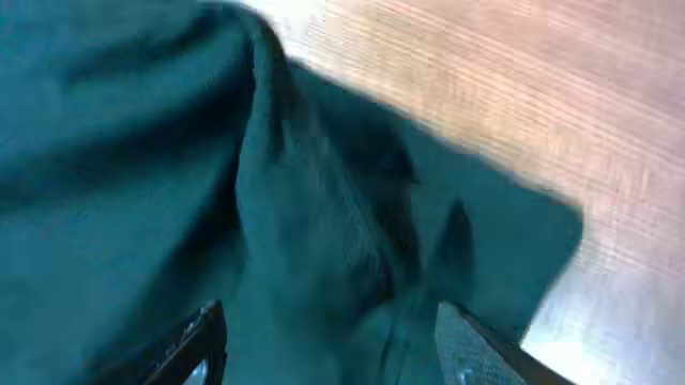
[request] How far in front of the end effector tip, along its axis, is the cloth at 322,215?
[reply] 5.9 cm
